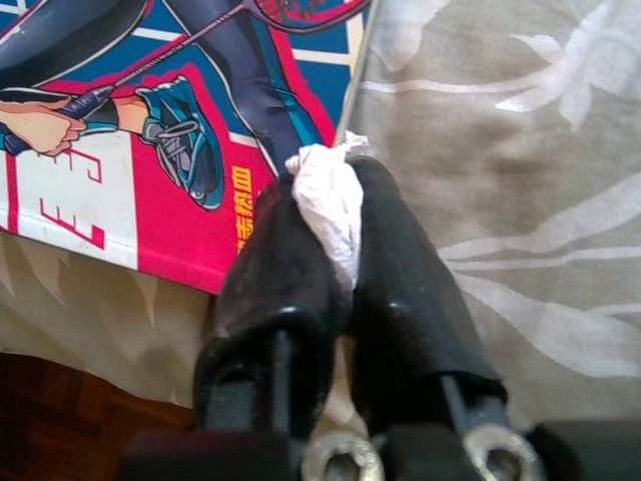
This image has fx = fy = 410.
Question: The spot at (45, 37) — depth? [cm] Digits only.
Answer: 12.8

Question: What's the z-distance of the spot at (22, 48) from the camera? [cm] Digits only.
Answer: 13.0

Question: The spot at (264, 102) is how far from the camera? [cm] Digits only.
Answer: 11.4

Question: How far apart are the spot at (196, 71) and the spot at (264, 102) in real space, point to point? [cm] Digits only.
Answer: 2.4

